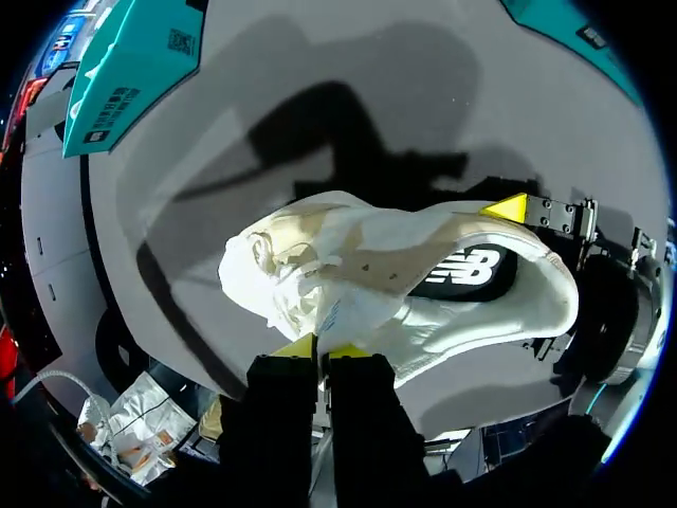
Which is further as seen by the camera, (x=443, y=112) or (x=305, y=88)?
(x=305, y=88)

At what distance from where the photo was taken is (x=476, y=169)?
155 millimetres

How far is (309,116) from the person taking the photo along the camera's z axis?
17.9 cm

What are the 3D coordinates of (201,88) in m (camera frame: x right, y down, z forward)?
(-0.165, -0.210, 0.191)

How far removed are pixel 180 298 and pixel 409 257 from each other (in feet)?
1.244

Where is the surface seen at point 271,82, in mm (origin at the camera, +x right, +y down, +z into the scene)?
(-61, -175, 173)

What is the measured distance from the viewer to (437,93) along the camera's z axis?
0.462ft

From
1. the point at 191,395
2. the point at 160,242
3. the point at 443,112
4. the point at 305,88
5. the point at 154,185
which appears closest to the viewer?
the point at 443,112

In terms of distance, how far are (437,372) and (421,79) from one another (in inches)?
12.54

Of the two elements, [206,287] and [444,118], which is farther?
[206,287]

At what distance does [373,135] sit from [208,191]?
7.72 inches

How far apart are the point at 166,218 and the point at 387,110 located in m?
0.328

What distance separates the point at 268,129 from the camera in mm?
192

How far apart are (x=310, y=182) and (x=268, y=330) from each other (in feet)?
0.642

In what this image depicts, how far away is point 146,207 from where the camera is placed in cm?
28.4

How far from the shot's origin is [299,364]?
7.7cm

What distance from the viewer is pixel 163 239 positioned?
0.289 meters

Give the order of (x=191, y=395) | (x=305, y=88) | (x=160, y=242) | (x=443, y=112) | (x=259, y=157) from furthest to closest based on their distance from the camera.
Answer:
(x=191, y=395)
(x=160, y=242)
(x=259, y=157)
(x=305, y=88)
(x=443, y=112)

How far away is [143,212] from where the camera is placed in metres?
0.290

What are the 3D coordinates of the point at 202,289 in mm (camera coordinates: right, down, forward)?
(-192, 54, 292)

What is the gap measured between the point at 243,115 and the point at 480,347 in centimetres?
37.3

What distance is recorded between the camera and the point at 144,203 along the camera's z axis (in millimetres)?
283

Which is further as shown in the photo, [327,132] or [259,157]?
[259,157]
